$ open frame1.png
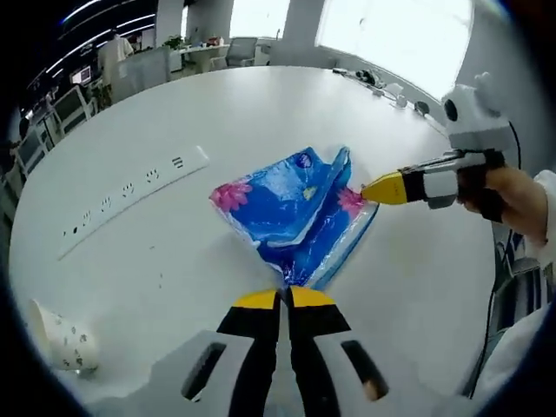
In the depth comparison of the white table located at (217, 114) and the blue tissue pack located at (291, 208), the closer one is the blue tissue pack.
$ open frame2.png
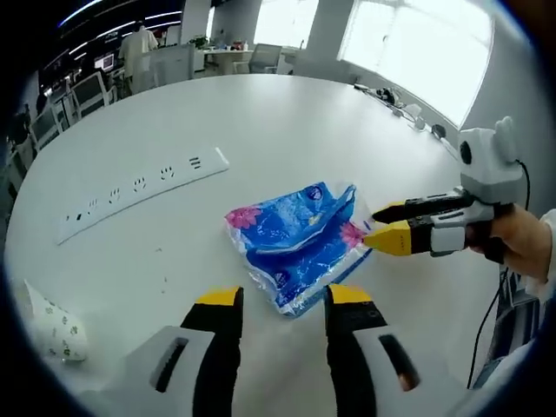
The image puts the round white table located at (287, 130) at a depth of 0.32 meters.
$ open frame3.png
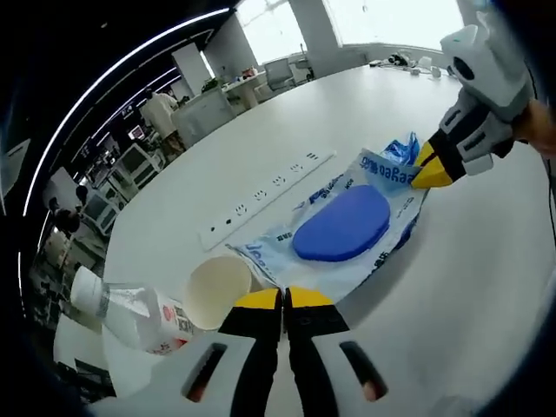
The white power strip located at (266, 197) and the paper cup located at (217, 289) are 0.19 meters apart.
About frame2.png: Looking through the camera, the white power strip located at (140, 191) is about 0.18 meters away.
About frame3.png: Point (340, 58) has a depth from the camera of 1.10 meters.
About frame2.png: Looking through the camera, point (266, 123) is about 0.33 meters away.
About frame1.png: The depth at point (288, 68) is 0.75 meters.
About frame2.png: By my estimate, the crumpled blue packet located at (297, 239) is 0.15 meters from the camera.
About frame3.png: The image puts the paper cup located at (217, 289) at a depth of 0.14 meters.
